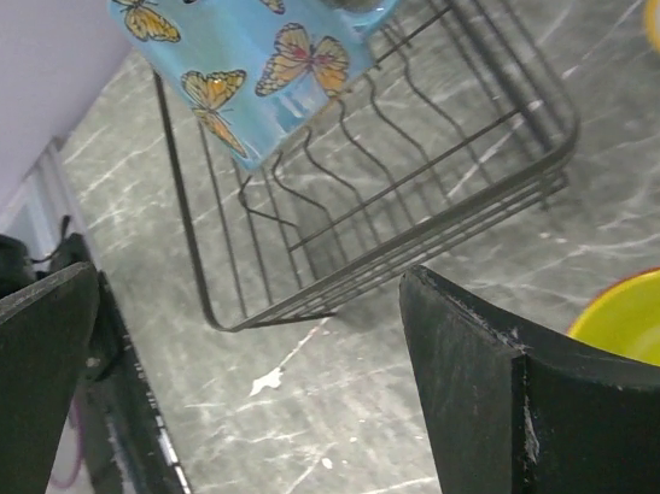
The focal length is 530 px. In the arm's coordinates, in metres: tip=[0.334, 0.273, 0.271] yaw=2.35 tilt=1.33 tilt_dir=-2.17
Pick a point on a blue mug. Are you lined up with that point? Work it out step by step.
Blue mug: pixel (253, 48)
Where the gripper would land, going straight down: (506, 358)
Offset right in the picture ~ -0.028 m
Offset up in the picture ~ 0.115 m
Picture right, in the arm's axes = (cos(yaw), sin(yaw)) = (cos(2.35), sin(2.35)) = (-0.703, 0.711)
Picture up, in the arm's axes = (-sin(yaw), cos(yaw)) = (-0.711, -0.703)
Move = offset right * picture right + offset up * picture up = -0.028 * (-0.703, 0.711) + 0.115 * (-0.711, -0.703) = (-0.062, -0.101) m
Goal = tip + move = (0.334, 0.273) + (-0.062, -0.101) = (0.272, 0.172) m
Distance to move = sqrt((-0.062)**2 + (-0.101)**2) = 0.119 m
Lined up (within 0.02 m)? 0.119 >= 0.02, so no
